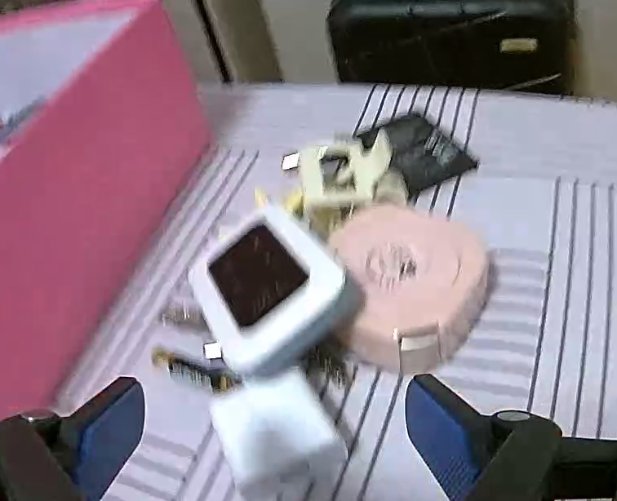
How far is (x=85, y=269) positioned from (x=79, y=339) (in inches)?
1.41

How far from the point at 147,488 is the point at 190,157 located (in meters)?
0.210

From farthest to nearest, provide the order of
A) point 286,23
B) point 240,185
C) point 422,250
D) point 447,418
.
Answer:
point 286,23 > point 240,185 > point 422,250 > point 447,418

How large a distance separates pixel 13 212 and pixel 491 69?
736mm

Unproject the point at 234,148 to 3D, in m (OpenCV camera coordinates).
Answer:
(-0.048, -0.067, 0.393)

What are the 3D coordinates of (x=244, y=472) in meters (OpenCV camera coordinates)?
(-0.024, 0.084, 0.218)

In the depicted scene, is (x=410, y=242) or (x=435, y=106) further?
(x=435, y=106)

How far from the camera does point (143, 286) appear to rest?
32.1 centimetres

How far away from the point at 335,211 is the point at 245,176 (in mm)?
91

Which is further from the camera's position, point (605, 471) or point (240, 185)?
point (240, 185)

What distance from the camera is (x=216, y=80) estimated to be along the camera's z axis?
4.704ft

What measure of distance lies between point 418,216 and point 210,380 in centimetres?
12.0

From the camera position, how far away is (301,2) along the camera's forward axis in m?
1.083

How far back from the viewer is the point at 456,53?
813 mm

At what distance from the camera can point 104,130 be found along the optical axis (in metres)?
0.292

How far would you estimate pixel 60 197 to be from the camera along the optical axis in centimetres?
26.6

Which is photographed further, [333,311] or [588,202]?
[588,202]

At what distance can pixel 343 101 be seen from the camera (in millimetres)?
406

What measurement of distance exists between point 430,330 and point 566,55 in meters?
0.697

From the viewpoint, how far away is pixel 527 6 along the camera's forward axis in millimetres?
743

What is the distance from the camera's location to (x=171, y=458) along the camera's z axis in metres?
0.243

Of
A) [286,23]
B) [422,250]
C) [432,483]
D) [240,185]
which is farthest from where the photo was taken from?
[286,23]

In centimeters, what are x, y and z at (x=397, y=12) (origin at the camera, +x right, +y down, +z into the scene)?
(12.7, -33.3, 80.1)
